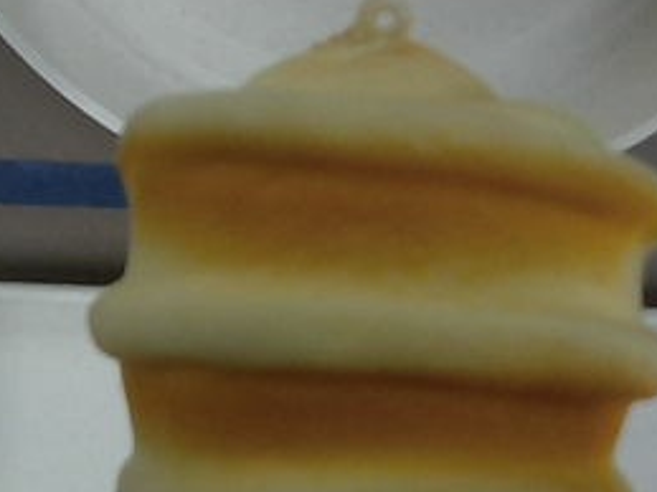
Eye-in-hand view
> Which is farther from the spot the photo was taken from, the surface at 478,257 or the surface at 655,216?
the surface at 655,216
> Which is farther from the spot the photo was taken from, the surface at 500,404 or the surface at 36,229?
the surface at 36,229
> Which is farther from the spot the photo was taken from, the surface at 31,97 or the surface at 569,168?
the surface at 31,97
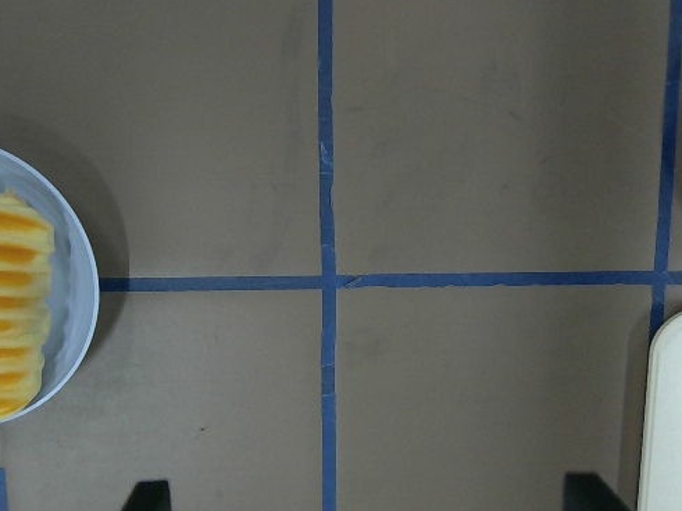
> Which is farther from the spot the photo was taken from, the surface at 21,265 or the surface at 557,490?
the surface at 557,490
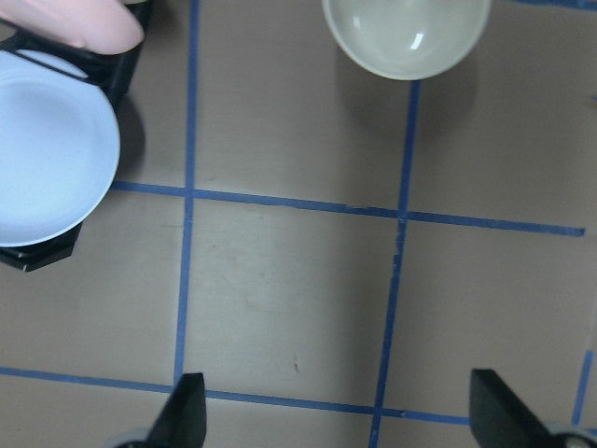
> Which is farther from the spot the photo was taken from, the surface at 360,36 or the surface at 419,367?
the surface at 419,367
